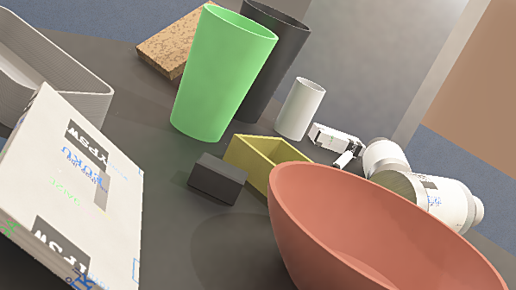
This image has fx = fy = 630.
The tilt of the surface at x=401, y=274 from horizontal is 46°.
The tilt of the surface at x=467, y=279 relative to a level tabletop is 59°.
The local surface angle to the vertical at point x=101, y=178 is 65°.
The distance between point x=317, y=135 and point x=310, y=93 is 55 millimetres.
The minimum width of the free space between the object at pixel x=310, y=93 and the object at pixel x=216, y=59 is 96 millimetres.
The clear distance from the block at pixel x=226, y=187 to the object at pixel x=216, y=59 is 72 millimetres.
